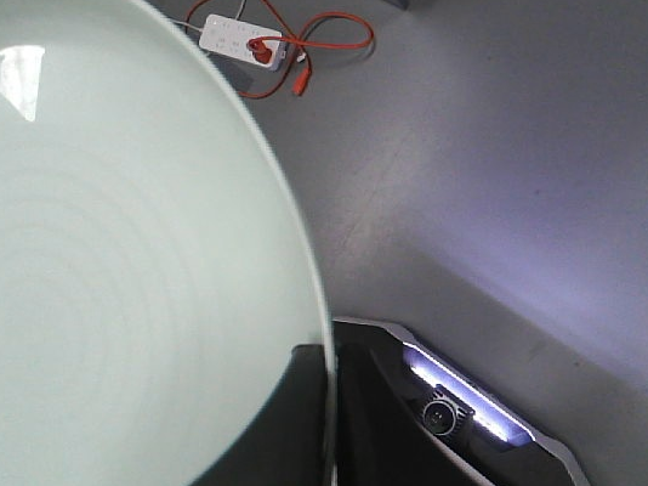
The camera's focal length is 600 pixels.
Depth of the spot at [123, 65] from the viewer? 0.157 metres
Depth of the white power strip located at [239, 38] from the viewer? 1.284 metres
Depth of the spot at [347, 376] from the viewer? 0.102 metres
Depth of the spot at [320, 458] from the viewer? 0.092 metres
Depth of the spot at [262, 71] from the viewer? 1.281 metres
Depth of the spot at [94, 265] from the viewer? 0.167 metres
